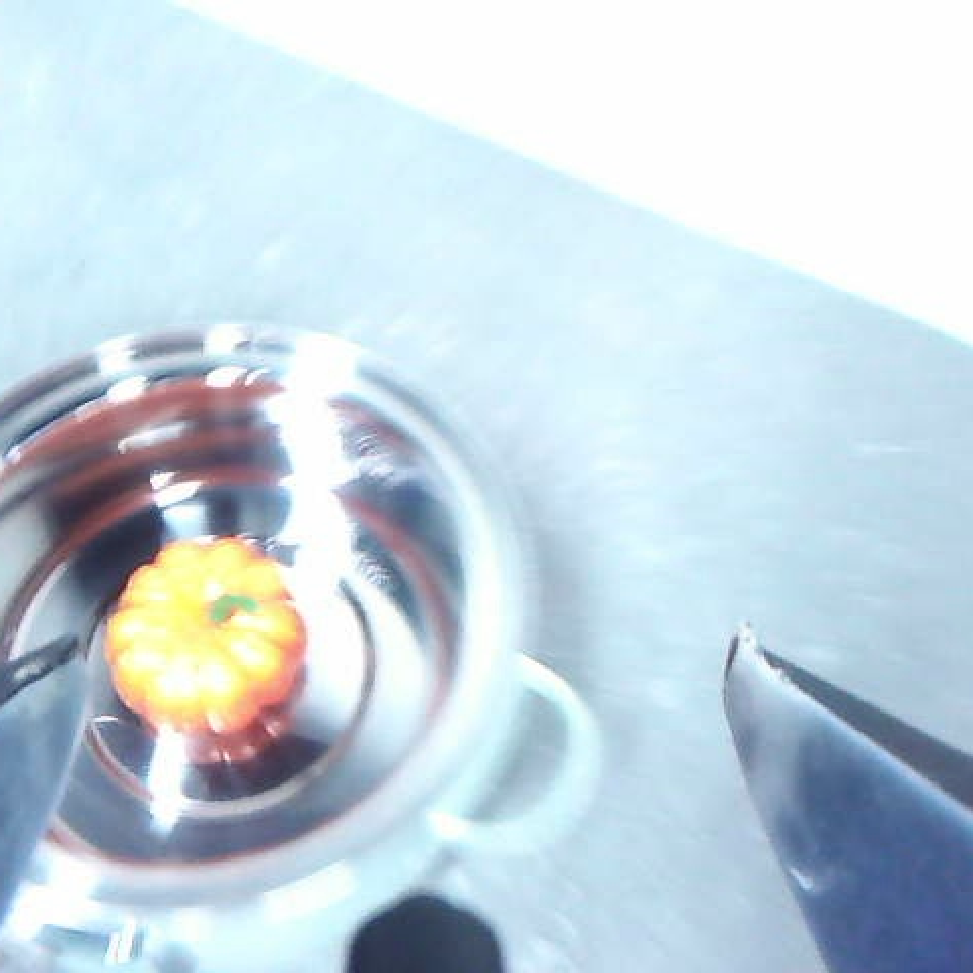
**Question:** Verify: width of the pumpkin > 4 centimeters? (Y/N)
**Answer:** Y

